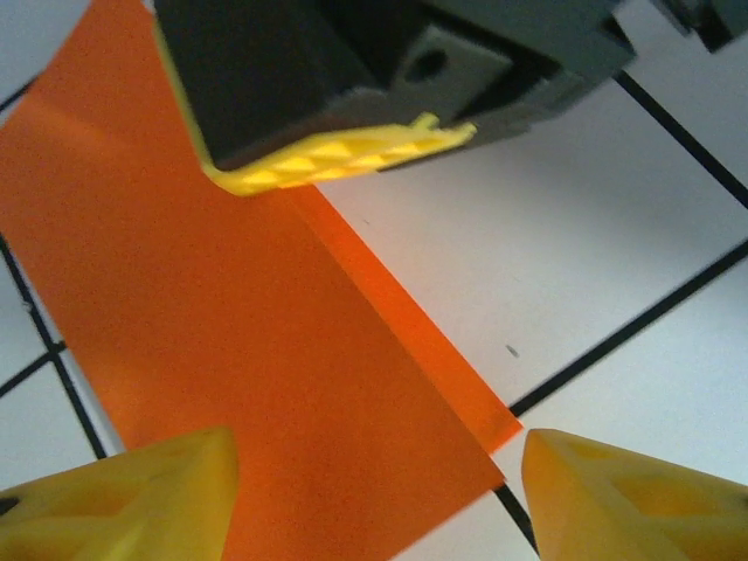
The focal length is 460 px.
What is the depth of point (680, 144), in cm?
12.9
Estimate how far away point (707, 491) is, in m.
0.066
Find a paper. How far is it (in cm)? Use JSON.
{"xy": [234, 339], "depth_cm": 14.5}
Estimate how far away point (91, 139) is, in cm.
16.8
